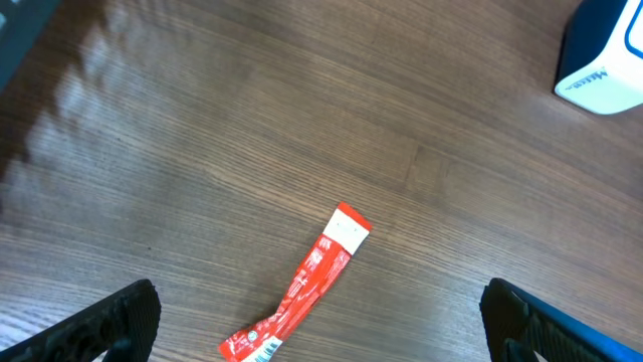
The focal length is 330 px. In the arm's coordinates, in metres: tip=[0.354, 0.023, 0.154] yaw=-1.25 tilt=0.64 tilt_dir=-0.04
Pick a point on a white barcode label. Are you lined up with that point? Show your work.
White barcode label: pixel (271, 343)
Going straight down, the gripper lands at: (264, 253)
Error right in the image ≈ 0.007 m
Error up in the image ≈ -0.065 m
Image right, in the arm's axes = (cos(yaw), sin(yaw)) = (cos(-1.25), sin(-1.25)) = (0.315, -0.949)
Image up, in the arm's axes = (-sin(yaw), cos(yaw)) = (0.949, 0.315)
Move = error right · image right + error up · image up = 0.007 · (0.315, -0.949) + (-0.065) · (0.949, 0.315) = (-0.059, -0.027) m
Goal = tip + move = (0.354, 0.023) + (-0.059, -0.027) = (0.295, -0.004) m
Length of the move = √((-0.059)² + (-0.027)²) = 0.065 m
Lined up (within 0.02 m)? 0.065 ≥ 0.02, so no
